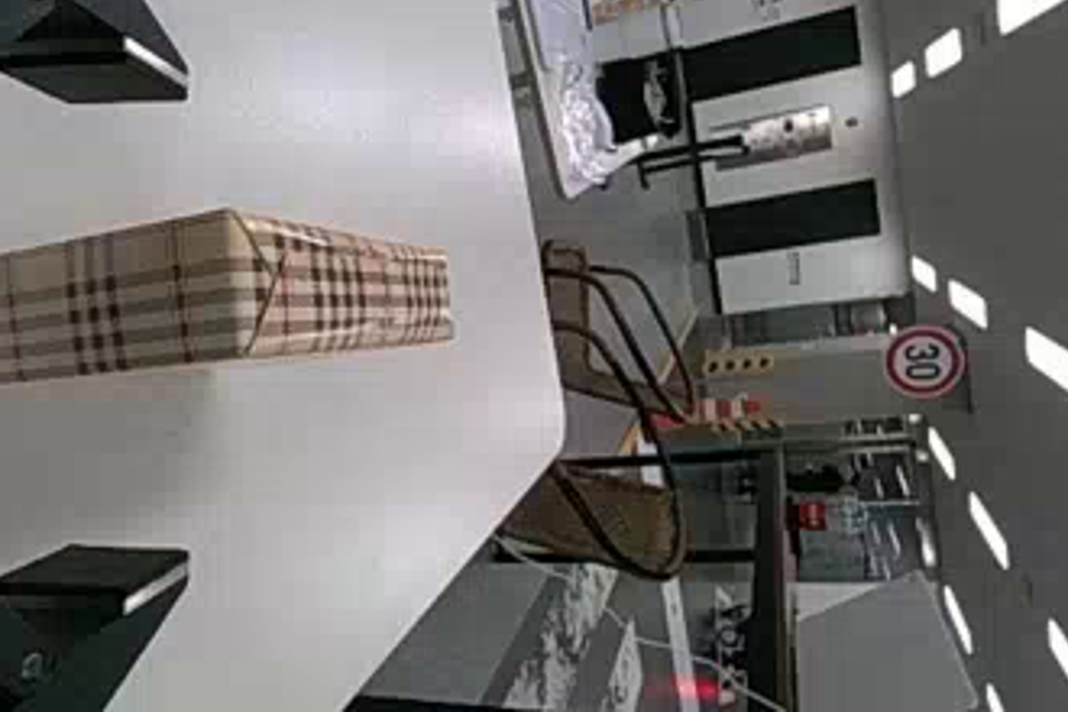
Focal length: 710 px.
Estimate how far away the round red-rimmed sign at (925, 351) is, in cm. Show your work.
True span ≈ 47.1 cm
Opposite edges: (925, 325), (925, 396)
Span in pixels = 396 - 325 = 71 px
Distance from the camera = focal length × true span / span in pixels = 710 × 47.1 / 71 = 471.0 cm
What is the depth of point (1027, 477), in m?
5.636
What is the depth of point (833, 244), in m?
10.086
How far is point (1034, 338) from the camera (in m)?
5.097
